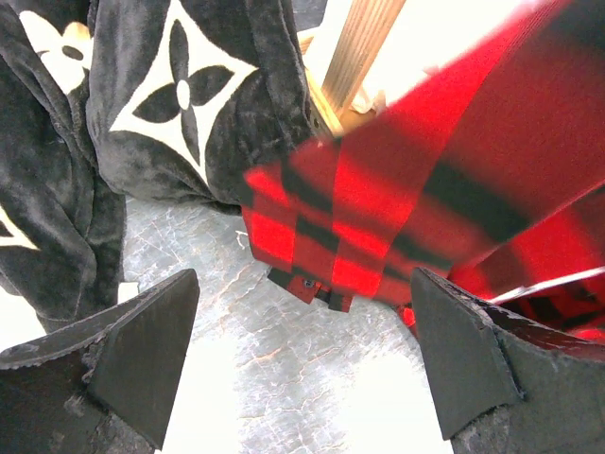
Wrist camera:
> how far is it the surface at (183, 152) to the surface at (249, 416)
Around 28.5 centimeters.
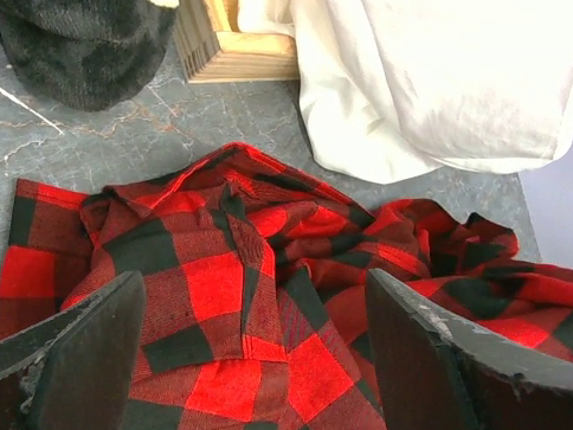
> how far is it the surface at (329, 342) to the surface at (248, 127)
Around 19.5 centimeters.
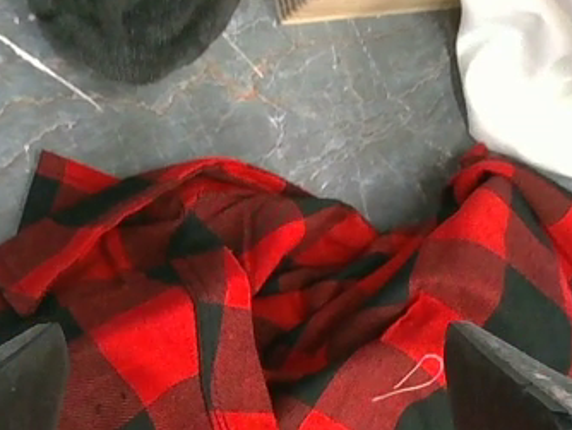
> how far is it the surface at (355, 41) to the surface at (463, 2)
Around 6.2 centimeters.
